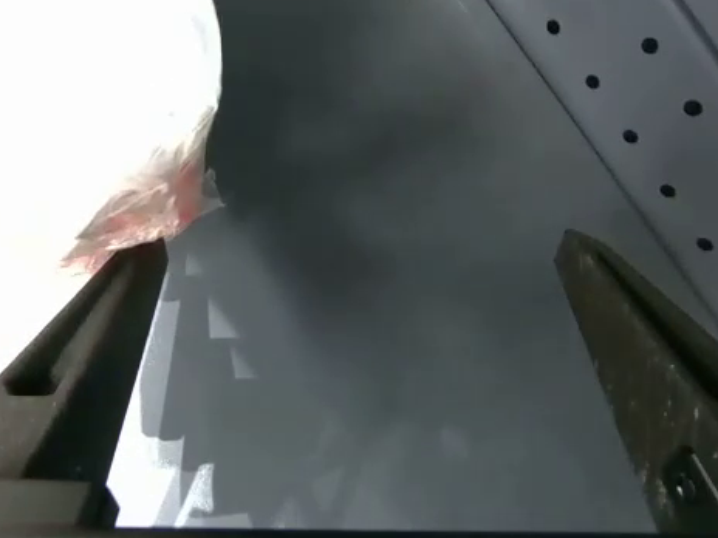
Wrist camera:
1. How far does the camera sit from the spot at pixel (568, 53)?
Approximately 6.7 inches.
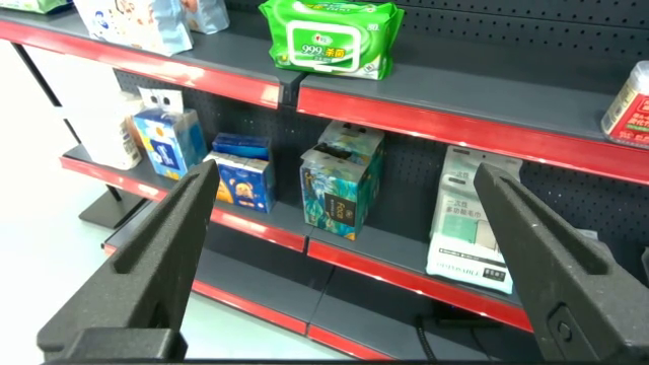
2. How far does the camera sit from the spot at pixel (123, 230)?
Approximately 46.2 inches.
